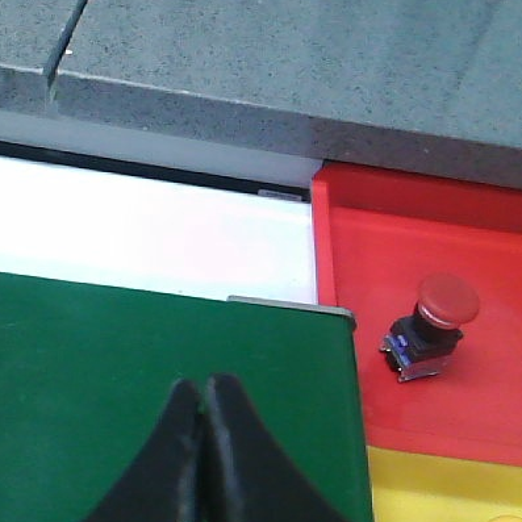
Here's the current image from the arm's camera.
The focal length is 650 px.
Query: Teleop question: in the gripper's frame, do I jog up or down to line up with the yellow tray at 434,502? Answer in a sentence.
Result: It's down in the gripper's frame.
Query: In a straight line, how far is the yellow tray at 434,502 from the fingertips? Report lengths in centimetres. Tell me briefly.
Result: Close to 32.5 cm.
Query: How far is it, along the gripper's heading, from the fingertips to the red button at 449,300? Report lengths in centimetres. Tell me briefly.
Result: 26.5 cm.
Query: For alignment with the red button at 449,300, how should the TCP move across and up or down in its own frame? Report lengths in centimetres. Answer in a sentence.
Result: It's 14.6 cm right and 9.6 cm down in the gripper's frame.
